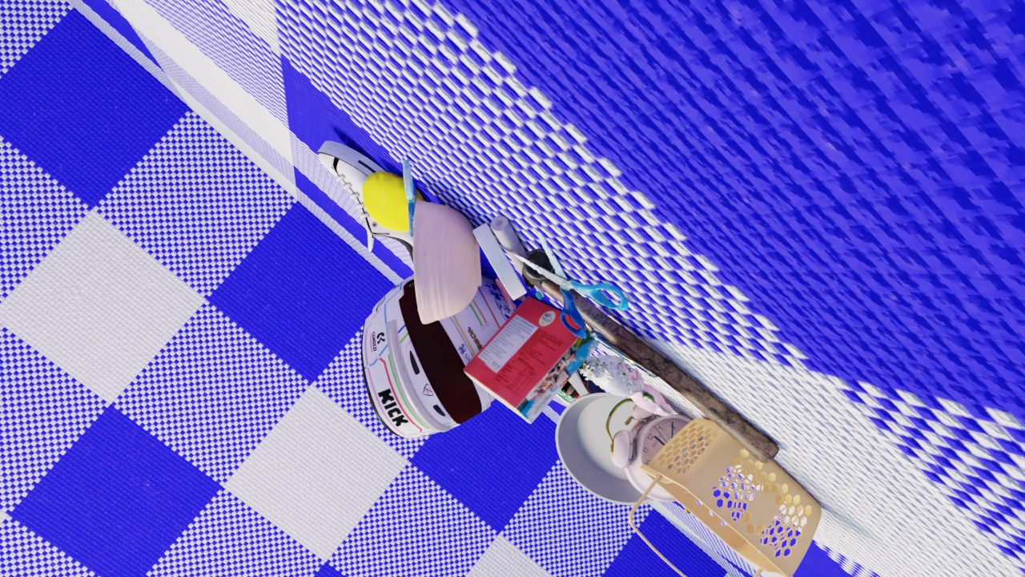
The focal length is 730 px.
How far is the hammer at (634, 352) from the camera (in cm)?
79.9
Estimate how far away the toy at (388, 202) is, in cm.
99.5
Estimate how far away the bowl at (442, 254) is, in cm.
90.6
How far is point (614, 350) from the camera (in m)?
0.87
